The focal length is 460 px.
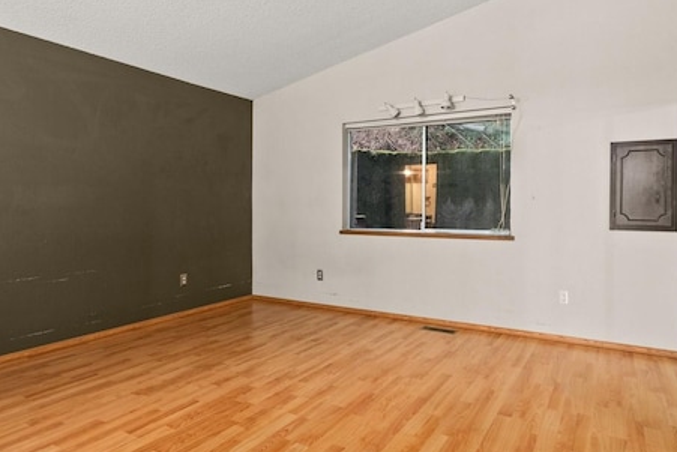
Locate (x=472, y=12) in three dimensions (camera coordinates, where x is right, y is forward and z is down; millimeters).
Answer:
(1266, 4287, -2016)

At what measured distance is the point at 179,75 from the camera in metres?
4.76

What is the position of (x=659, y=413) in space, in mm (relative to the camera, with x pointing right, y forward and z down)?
(1795, 2529, 1046)

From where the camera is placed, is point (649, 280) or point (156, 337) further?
point (156, 337)

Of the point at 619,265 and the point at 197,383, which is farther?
the point at 619,265

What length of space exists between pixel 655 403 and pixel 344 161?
354 cm

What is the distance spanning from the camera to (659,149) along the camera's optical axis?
350 cm

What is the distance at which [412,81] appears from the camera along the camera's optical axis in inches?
183

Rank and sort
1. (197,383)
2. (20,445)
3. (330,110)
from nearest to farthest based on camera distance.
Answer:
(20,445) → (197,383) → (330,110)

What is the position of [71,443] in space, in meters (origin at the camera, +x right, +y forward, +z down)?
(-1.29, 2.32, 1.05)

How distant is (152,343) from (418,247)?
8.51 feet

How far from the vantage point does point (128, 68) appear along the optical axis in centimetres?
436

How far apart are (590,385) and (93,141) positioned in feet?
14.2

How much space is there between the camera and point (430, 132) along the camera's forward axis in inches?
185

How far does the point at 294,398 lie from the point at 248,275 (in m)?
3.11

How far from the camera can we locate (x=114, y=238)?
170 inches

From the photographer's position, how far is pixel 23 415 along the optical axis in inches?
105

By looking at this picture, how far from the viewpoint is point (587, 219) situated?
3.80m

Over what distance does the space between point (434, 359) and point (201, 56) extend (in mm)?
3420

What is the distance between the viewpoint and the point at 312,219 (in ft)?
17.6

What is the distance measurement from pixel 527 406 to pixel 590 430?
0.37m

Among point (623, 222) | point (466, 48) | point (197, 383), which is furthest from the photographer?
point (466, 48)

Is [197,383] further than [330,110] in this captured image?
No
